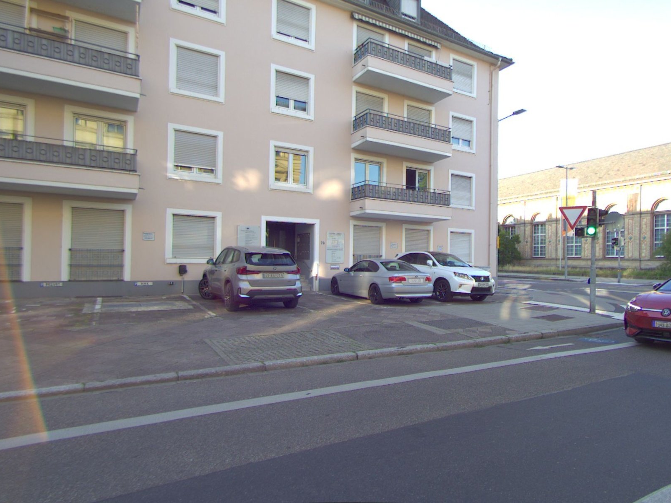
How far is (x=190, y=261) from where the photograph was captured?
1398 cm

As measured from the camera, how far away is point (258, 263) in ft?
32.9

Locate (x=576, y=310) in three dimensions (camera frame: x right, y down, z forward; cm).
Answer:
(715, 168, 1190)

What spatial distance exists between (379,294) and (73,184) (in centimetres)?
896

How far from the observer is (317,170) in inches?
637

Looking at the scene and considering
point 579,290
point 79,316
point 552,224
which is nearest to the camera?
point 79,316

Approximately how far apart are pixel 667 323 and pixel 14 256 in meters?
15.8

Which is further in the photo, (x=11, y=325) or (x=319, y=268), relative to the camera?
(x=319, y=268)

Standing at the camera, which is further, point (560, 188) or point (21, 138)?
point (560, 188)

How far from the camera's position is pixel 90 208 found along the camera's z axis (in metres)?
12.7

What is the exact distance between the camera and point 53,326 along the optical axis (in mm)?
7992

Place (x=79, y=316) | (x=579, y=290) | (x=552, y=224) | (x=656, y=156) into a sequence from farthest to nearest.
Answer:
(x=552, y=224) > (x=656, y=156) > (x=579, y=290) > (x=79, y=316)

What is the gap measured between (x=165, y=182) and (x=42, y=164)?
326cm

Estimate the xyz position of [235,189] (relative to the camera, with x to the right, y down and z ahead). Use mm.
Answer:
(-3501, -2076, 14663)

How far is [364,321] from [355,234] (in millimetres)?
8204

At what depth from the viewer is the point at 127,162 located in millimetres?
12077

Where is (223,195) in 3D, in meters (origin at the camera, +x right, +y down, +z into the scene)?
(-3.84, -1.85, 14.49)

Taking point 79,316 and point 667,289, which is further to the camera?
point 79,316

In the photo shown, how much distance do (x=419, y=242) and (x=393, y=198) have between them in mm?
3210

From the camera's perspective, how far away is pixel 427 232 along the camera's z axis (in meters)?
18.9

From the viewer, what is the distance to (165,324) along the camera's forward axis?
27.8 ft

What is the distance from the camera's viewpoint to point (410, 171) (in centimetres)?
2152

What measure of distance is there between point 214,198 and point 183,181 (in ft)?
3.62
